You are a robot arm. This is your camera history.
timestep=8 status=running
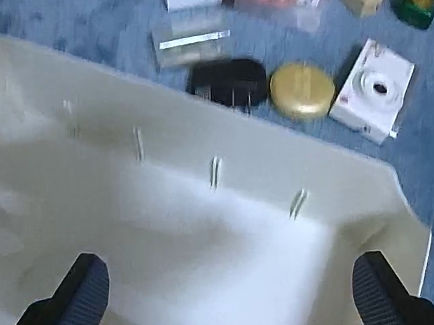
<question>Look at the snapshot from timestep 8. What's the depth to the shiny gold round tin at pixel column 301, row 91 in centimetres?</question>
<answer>approx. 31.8 centimetres</answer>
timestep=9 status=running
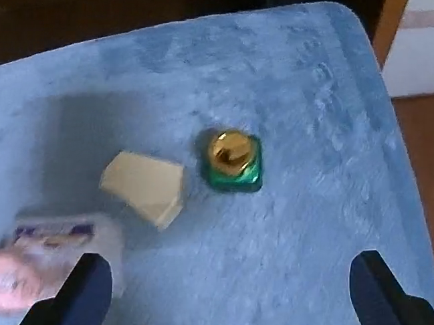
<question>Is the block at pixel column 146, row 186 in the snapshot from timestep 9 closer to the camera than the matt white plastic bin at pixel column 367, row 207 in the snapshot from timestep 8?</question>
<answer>no</answer>
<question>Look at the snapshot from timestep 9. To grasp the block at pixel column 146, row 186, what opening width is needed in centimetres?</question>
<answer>approx. 4.1 centimetres</answer>
